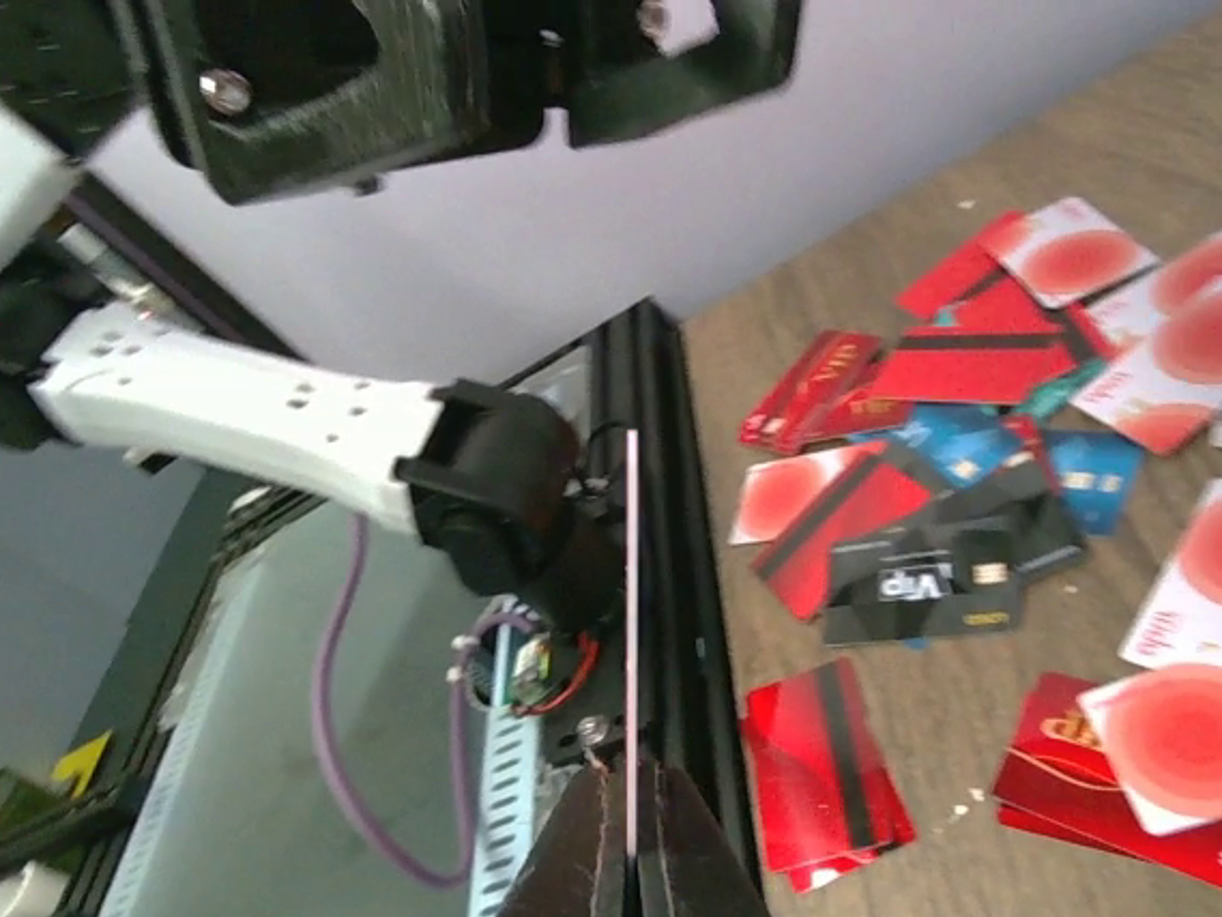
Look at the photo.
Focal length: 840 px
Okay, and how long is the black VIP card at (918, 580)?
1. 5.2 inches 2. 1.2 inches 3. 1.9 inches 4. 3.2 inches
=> 4
